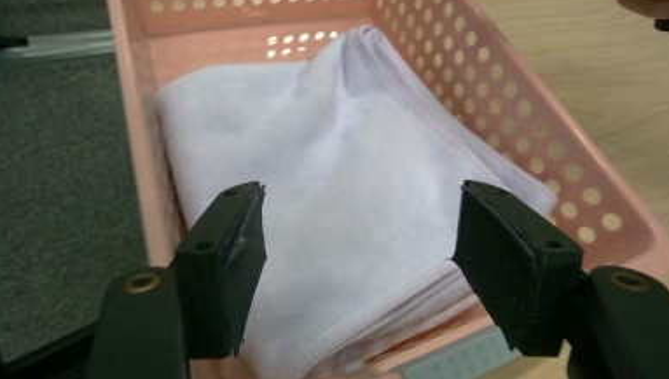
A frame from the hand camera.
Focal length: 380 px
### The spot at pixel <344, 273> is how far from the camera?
17.6cm.

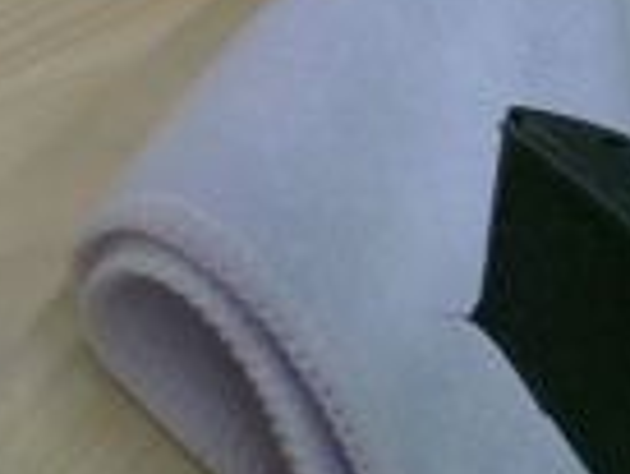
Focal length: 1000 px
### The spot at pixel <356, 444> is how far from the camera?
12.3cm.

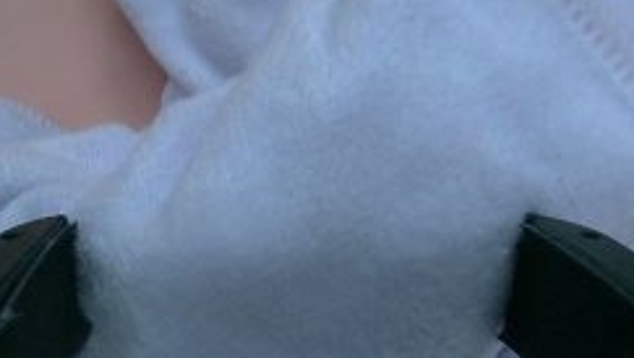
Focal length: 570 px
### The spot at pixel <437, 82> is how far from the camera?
8.9cm.

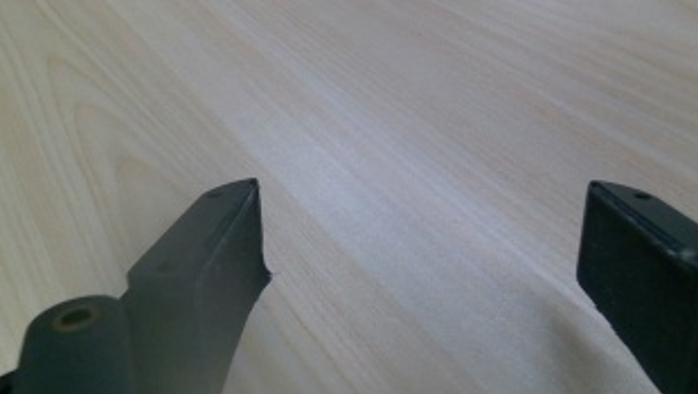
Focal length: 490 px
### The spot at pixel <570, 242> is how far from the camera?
13.0cm.

